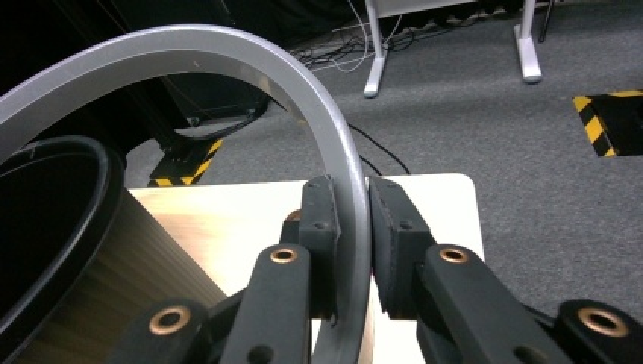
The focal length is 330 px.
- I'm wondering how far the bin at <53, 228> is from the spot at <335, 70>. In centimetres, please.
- 188.7 centimetres
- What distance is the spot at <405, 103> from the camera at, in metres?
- 1.638 metres
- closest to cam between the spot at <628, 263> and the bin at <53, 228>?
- the bin at <53, 228>
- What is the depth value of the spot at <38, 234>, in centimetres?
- 33.9 centimetres
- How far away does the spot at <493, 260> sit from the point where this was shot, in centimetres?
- 101.4 centimetres
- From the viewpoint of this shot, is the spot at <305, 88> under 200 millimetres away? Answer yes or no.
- yes
